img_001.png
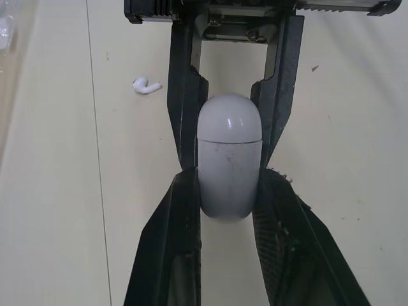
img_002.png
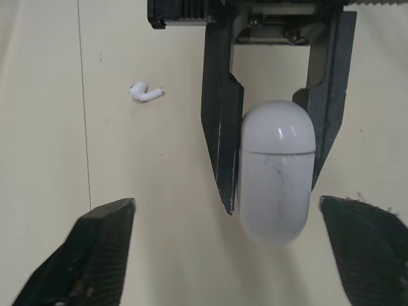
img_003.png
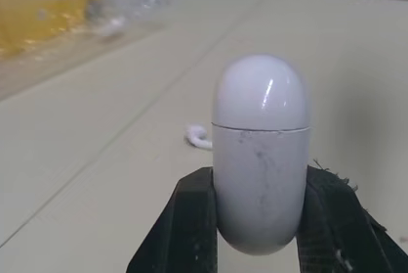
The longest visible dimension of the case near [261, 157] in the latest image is 0.041 metres.
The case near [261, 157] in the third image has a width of 0.020 metres.
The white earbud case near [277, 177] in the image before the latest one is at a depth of 0.089 metres.
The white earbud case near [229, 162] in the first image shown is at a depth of 0.076 metres.
